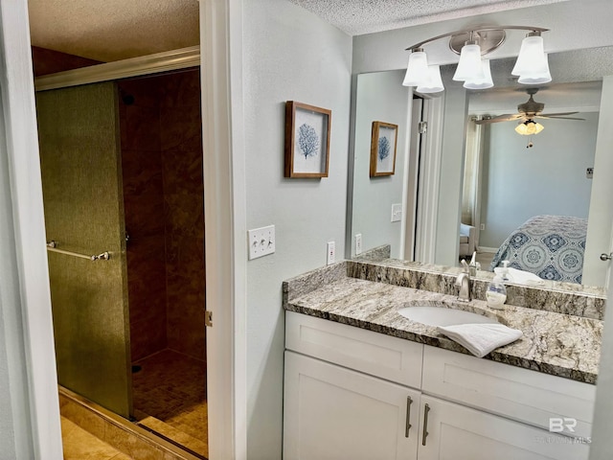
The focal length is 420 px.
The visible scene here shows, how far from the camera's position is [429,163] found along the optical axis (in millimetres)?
2025

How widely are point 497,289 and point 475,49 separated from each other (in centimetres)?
95

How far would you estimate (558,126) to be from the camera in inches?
65.3

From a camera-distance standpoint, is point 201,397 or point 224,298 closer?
point 224,298

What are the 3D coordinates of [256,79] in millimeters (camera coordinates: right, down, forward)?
(-174, -523, 1472)

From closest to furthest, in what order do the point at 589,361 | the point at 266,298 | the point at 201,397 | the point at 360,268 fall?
the point at 589,361 → the point at 266,298 → the point at 360,268 → the point at 201,397

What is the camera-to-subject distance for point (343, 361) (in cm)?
161

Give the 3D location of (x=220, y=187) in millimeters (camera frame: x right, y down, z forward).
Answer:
(-286, -142, 1417)

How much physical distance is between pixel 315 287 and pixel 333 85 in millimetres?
899

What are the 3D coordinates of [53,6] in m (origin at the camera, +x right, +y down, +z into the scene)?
(-0.98, -0.87, 1.65)

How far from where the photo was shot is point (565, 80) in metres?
1.62

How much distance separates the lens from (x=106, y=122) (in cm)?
204

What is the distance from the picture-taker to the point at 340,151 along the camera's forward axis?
1982 mm

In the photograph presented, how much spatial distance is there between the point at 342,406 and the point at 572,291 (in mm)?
990

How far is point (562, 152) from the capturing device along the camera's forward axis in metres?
1.68

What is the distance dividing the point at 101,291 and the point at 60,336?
1.65 ft

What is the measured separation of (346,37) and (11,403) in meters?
1.82

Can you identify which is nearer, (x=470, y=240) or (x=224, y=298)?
(x=224, y=298)

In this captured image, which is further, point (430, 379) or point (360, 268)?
point (360, 268)

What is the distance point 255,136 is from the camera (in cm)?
150

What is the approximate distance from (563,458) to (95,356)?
2.16 meters

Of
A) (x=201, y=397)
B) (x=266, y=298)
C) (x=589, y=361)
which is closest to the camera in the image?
(x=589, y=361)

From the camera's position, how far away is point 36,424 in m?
0.92
